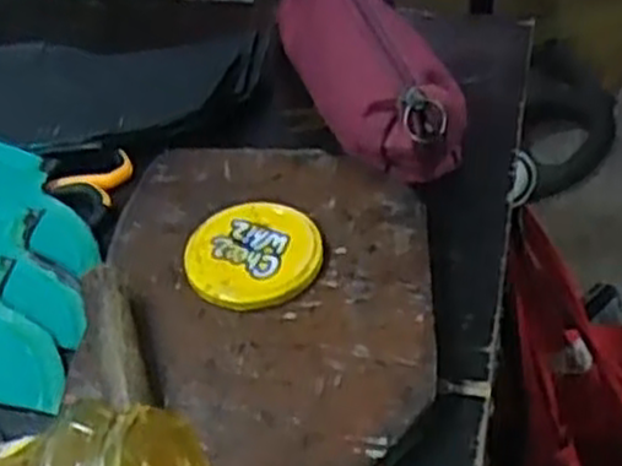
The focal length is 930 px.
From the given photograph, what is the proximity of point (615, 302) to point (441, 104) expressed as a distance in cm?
44.5

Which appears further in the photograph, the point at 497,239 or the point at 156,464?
the point at 497,239

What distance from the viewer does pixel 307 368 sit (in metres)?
0.44

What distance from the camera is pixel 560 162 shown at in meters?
1.62

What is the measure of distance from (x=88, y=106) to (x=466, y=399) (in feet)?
1.00

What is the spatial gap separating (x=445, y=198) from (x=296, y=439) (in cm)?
18.8

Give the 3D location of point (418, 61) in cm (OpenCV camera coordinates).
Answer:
(6.3, -10.1, 54.7)

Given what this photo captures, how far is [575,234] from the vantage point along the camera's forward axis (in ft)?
4.64

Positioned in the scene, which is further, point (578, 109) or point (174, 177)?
point (578, 109)

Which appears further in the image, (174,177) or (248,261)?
(174,177)

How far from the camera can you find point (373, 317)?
1.508 ft

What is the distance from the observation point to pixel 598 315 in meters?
0.88

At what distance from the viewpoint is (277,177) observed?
21.21 inches

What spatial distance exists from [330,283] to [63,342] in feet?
0.47

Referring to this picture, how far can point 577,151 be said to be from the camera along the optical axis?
1.62 m

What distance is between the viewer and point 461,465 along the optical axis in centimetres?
41.9

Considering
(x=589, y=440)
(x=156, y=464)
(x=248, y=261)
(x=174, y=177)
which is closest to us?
(x=156, y=464)

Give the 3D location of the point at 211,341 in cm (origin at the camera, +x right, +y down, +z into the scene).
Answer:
(-4.9, 5.4, 46.1)

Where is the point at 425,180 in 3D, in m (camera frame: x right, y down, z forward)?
(0.067, -0.031, 0.551)

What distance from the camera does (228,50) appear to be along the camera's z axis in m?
0.64

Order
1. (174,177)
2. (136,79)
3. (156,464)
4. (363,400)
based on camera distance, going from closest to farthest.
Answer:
(156,464)
(363,400)
(174,177)
(136,79)

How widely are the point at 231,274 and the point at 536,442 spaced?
15.83 inches

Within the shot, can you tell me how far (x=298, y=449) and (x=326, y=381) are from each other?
37 mm
